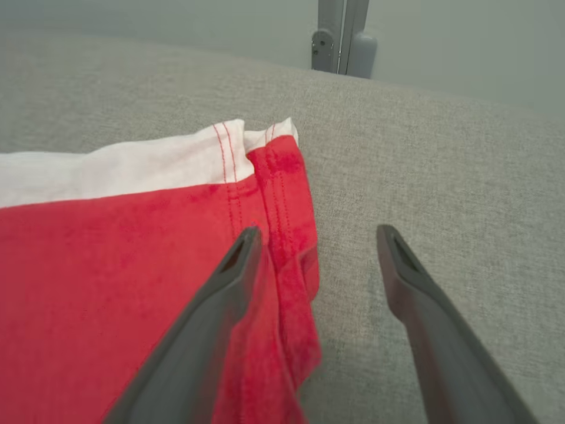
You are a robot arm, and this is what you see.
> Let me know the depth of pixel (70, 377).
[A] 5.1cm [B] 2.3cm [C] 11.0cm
C
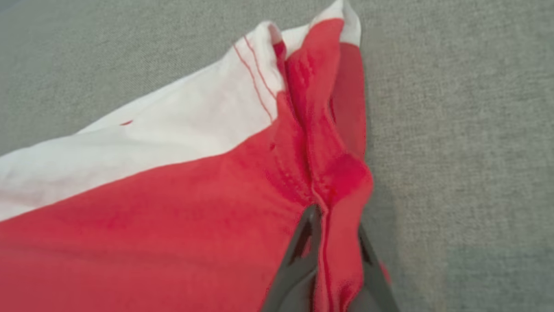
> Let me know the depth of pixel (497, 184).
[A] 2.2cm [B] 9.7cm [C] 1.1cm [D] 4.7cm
B
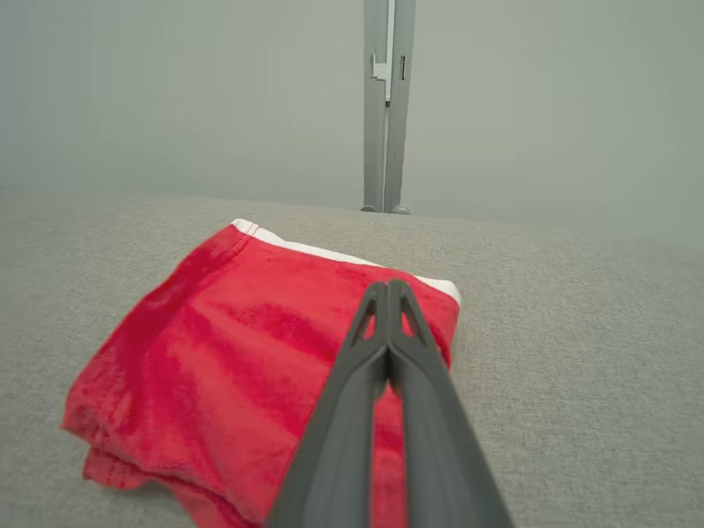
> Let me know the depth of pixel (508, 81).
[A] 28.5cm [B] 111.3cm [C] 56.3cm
C
